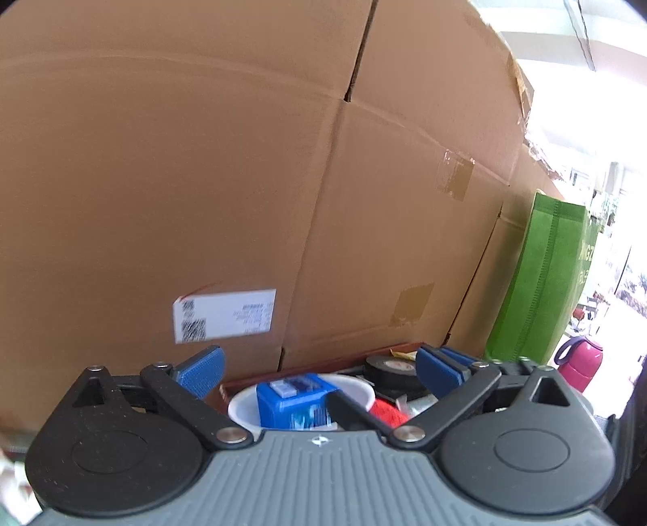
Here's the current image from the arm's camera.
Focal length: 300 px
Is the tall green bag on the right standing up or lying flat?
The green bag is standing upright.
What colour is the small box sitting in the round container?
The small box is blue.
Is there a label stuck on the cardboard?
Yes, there is.
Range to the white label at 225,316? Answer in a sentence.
From where the picture was taken, the white label at 225,316 is about 21.2 cm away.
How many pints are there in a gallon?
Eight pints.
